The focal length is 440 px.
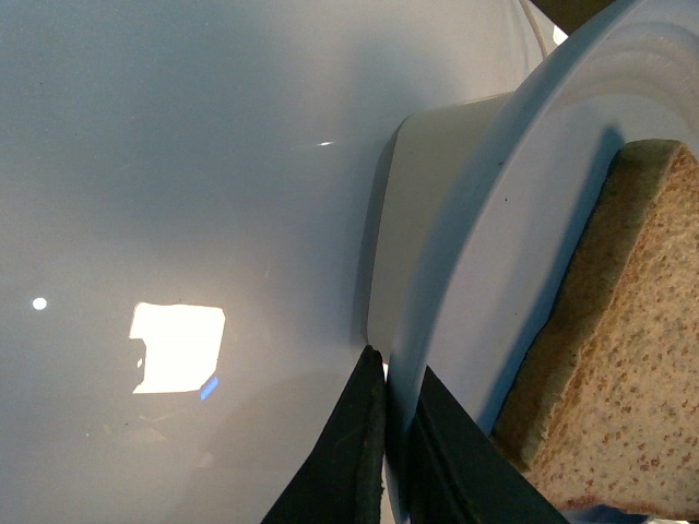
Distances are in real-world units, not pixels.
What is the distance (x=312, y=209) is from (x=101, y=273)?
169 millimetres

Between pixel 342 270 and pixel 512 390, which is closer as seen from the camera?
pixel 512 390

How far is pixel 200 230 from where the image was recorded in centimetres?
32.6

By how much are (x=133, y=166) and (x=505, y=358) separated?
10.80 inches

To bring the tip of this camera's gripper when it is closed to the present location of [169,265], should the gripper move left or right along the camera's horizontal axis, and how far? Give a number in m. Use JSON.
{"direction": "left", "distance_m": 0.138}

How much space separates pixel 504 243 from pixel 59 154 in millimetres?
282

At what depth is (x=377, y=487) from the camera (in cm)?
6.5

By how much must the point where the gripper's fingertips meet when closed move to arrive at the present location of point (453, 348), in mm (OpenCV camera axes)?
(19, 0, 14)

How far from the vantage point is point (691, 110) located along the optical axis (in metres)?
0.14

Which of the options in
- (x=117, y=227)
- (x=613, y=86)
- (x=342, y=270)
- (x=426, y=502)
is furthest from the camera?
(x=342, y=270)

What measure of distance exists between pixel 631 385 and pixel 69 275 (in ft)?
1.01

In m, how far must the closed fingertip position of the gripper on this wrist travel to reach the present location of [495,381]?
0.05

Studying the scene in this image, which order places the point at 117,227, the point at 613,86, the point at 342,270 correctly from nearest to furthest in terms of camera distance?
1. the point at 613,86
2. the point at 117,227
3. the point at 342,270

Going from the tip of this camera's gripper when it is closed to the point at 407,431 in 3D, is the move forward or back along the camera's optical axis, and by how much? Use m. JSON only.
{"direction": "back", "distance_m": 0.022}

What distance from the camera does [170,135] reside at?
1.019 feet

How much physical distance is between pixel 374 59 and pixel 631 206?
0.32 meters

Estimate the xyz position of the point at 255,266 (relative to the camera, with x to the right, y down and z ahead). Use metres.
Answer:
(-0.076, -0.001, 0.352)

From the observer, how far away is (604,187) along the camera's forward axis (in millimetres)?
138

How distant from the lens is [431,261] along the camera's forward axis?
0.08 meters

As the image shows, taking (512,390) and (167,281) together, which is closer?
(512,390)

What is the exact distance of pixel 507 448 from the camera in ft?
0.43

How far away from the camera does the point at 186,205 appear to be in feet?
1.05

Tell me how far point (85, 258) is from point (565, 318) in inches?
11.16

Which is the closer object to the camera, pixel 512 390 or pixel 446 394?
pixel 446 394

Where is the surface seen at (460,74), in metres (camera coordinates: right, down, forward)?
(0.116, -0.202, 0.452)

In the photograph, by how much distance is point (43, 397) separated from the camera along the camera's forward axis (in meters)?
0.28

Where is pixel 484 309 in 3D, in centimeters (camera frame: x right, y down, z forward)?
(3.7, 1.1, 11.8)
